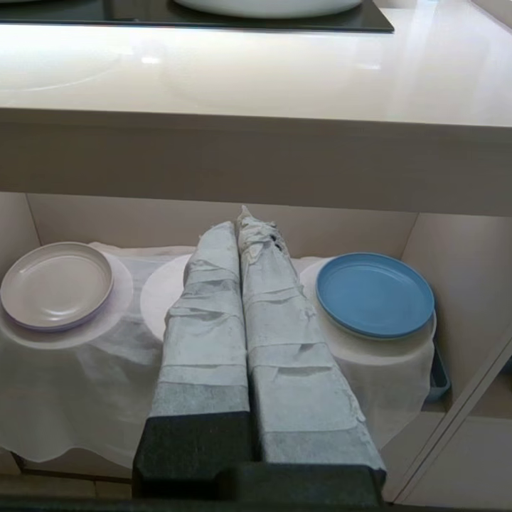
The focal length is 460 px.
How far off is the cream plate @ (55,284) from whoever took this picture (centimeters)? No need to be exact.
~81 cm

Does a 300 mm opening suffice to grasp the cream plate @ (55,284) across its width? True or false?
true

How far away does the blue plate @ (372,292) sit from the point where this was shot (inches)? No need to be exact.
~32 in

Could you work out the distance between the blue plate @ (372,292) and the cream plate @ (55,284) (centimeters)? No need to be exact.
~56 cm

